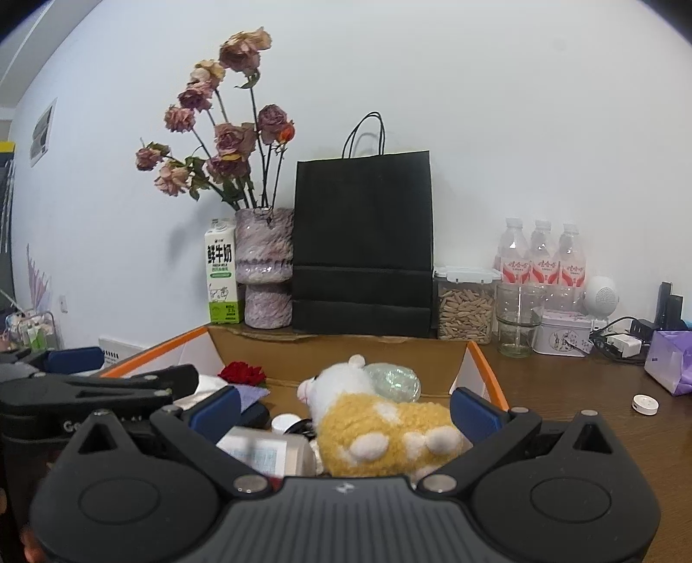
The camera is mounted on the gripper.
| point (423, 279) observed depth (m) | 0.523 |
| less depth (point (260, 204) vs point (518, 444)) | point (518, 444) |
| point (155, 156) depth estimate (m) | 0.552 |
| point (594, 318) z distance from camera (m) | 0.492 |
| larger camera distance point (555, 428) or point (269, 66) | point (269, 66) |
